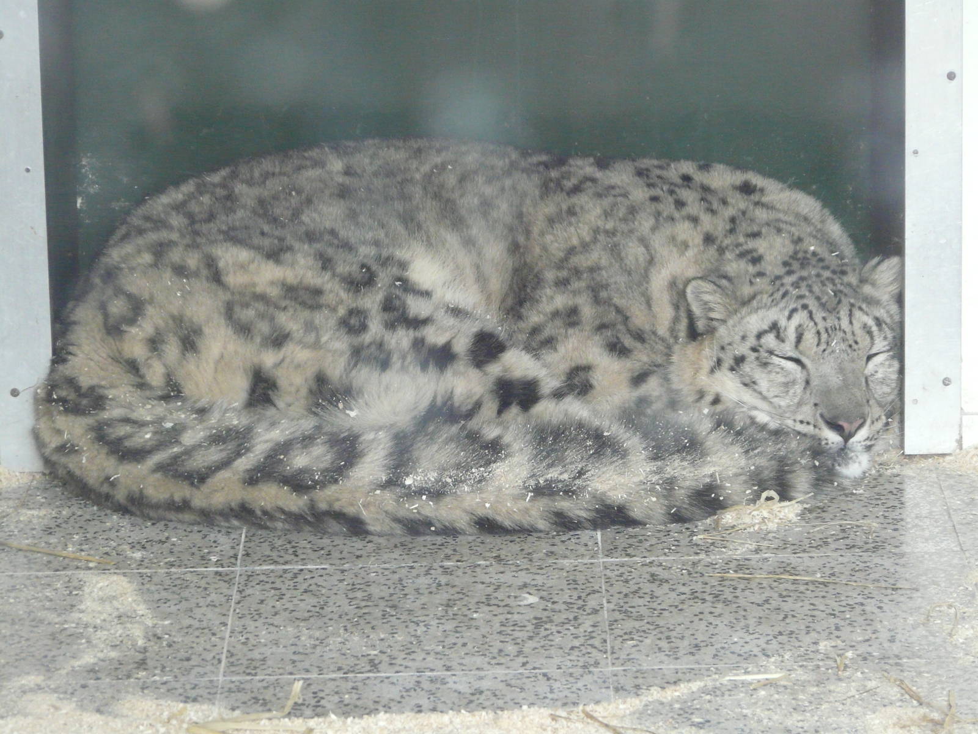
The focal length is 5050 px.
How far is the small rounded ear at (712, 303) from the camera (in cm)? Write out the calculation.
Edge pixels: (703, 278), (703, 335)
Actual size ≈ 5.3 cm
Size in the image = 335 - 278 = 57 px
Distance from the camera = focal length * actual size / size in the image = 5050 * 5.3 / 57 = 469.6 cm
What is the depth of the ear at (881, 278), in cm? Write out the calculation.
Edge pixels: (882, 256), (882, 299)
Actual size ≈ 3.9 cm
Size in the image = 299 - 256 = 43 px
Distance from the camera = focal length * actual size / size in the image = 5050 * 3.9 / 43 = 458.0 cm
